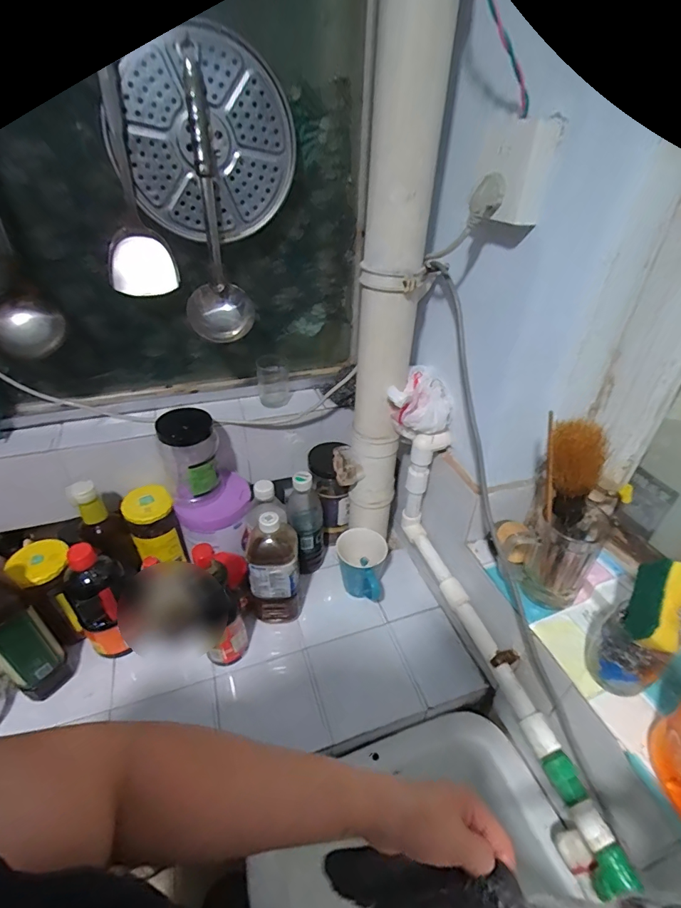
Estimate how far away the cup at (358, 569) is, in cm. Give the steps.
Opposite edges: (362, 528), (362, 598)
True span ≈ 12.4 cm
Span in the image = 598 - 528 = 70 px
Focal length ≈ 430 px
Distance from the camera = focal length · true span / span in the image = 430 · 12.4 / 70 = 76.2 cm
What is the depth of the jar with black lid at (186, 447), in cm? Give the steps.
Opposite edges: (179, 408), (203, 496)
True span ≈ 15.0 cm
Span in the image = √((203 - 179)² + (496 - 408)²) = 91 px
Distance from the camera = focal length · true span / span in the image = 430 · 15.0 / 91 = 70.9 cm
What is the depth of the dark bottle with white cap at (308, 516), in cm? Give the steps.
Opposite edges: (295, 474), (318, 569)
True span ≈ 18.0 cm
Span in the image = √((318 - 295)² + (569 - 474)²) = 98 px
Distance from the camera = focal length · true span / span in the image = 430 · 18.0 / 98 = 79.0 cm
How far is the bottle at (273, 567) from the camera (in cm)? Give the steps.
Opposite edges: (270, 511), (275, 623)
True span ≈ 18.6 cm
Span in the image = √((275 - 270)² + (623 - 511)²) = 112 px
Distance from the camera = focal length · true span / span in the image = 430 · 18.6 / 112 = 71.4 cm
